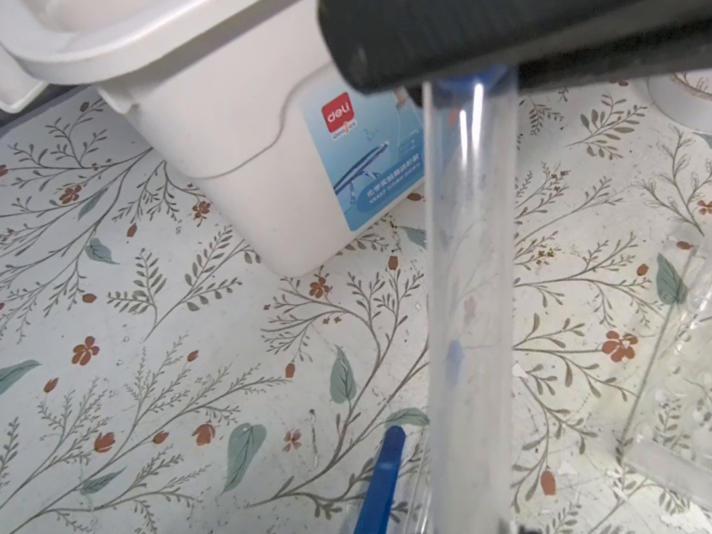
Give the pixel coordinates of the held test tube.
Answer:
(468, 297)

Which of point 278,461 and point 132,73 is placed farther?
point 278,461

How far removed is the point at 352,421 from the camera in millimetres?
267

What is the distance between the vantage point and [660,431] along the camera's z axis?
0.214 metres

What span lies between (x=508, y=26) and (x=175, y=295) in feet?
1.039

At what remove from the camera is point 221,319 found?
0.324m

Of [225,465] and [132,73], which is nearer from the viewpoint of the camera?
[132,73]

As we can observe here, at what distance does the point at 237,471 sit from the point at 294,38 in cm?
19.8

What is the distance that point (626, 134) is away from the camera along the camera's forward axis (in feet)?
1.023

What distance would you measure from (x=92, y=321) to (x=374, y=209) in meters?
0.187

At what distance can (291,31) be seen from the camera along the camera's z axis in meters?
0.205

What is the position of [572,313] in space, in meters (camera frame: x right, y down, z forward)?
(0.124, 0.025, 0.260)

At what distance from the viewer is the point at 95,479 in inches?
11.57

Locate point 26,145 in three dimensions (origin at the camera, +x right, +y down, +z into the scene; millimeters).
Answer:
(-250, -89, 462)

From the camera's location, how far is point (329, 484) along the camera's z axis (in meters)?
0.254

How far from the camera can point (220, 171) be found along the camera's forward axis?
23.0 cm

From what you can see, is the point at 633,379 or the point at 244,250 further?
the point at 244,250

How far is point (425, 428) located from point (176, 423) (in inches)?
5.44
